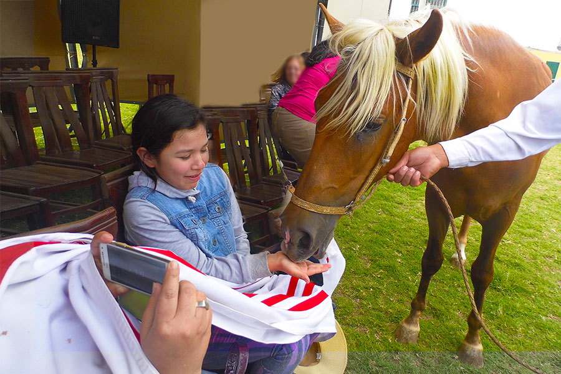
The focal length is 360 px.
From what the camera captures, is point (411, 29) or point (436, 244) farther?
point (436, 244)

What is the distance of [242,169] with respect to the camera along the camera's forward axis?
8.89ft

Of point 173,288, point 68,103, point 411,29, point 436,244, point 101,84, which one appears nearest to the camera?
point 173,288

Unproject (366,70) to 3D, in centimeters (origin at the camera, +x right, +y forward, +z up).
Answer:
(29, 124, 40)

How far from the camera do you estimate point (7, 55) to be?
4.89 meters

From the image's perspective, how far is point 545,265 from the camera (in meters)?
3.35

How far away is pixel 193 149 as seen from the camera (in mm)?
1267

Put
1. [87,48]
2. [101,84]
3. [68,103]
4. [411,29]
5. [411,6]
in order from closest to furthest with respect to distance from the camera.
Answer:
[411,29] → [68,103] → [101,84] → [87,48] → [411,6]

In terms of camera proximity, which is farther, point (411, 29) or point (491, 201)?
point (491, 201)

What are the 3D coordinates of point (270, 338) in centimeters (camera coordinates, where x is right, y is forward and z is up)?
(-3, 96, -40)

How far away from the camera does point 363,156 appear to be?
126cm

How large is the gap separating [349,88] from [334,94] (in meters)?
0.06

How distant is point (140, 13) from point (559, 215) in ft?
20.0

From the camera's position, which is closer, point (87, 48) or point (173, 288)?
point (173, 288)

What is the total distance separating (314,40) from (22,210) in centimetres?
397

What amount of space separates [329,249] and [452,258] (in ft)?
7.30

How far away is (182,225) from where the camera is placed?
4.16 feet

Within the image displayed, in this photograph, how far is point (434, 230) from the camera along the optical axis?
2.26 meters

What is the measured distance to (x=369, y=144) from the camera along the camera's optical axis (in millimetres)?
1250

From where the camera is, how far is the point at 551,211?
14.9ft

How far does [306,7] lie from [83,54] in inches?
154

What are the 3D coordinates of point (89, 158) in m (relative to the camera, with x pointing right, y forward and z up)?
(-1.46, 2.78, 0.22)

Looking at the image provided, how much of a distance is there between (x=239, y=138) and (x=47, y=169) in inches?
50.9
